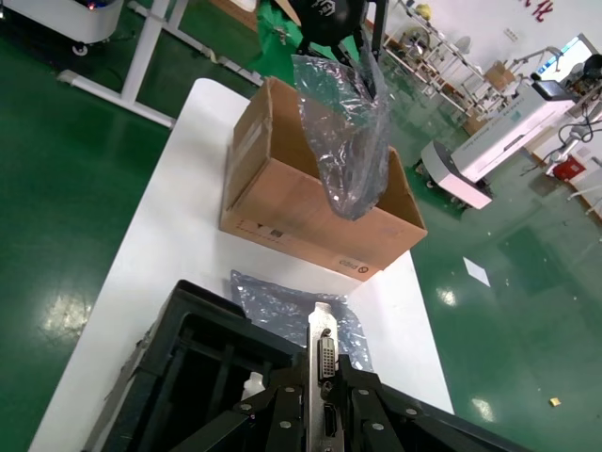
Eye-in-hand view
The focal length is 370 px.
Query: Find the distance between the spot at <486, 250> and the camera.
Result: 3295 millimetres
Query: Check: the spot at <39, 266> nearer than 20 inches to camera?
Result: No
